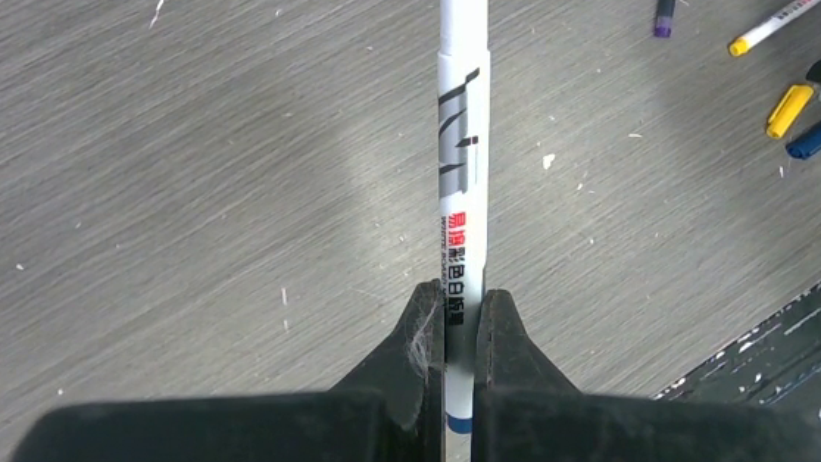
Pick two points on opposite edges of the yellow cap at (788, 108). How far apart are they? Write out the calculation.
True size ≈ 4.3 cm
Edge pixels: (769, 136), (805, 86)
Size in pixels = sqrt((805 - 769)^2 + (136 - 86)^2) = 62 px
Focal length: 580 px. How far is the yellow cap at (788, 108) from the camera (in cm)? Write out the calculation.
Distance = focal length * true size / size in pixels = 580 * 4.3 / 62 = 40.2 cm
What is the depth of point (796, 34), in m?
0.408
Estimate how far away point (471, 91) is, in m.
0.107
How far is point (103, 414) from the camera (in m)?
0.034
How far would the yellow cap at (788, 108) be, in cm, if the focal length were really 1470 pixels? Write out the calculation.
Distance = focal length * true size / size in pixels = 1470 * 4.3 / 62 = 102.0 cm
